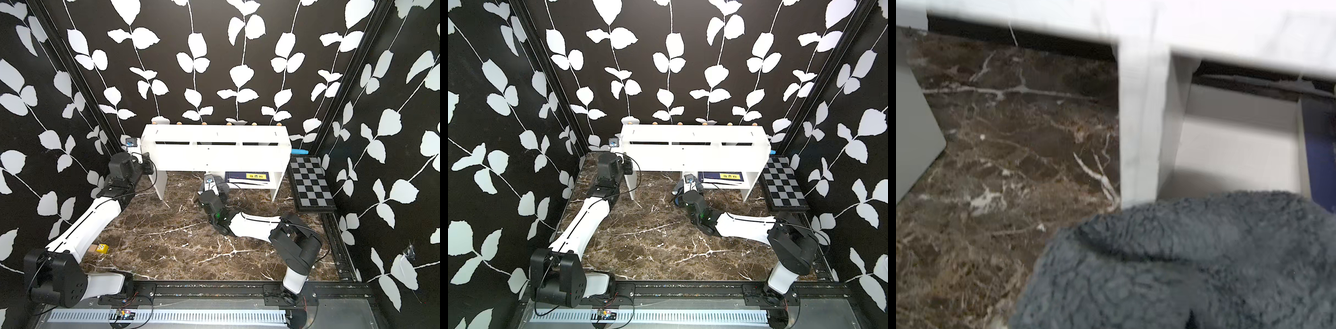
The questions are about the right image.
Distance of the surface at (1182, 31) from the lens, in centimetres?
roughly 7.1 centimetres

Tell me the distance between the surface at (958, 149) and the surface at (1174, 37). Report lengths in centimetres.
roughly 37.5 centimetres

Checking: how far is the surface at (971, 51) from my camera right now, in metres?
roughly 0.531 metres

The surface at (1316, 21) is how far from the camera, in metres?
roughly 0.063 metres

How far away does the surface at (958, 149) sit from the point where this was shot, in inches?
roughly 15.7 inches

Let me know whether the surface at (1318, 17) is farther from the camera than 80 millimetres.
no

